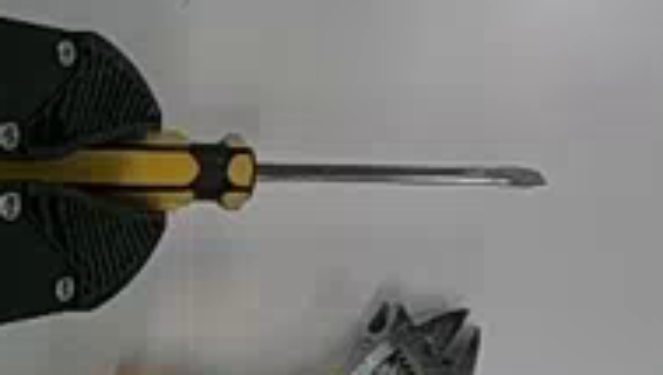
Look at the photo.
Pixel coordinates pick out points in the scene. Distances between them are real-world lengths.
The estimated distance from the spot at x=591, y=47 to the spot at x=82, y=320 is 232 millimetres.
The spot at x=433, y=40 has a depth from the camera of 286 millimetres.
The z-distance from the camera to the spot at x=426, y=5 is 285 millimetres.
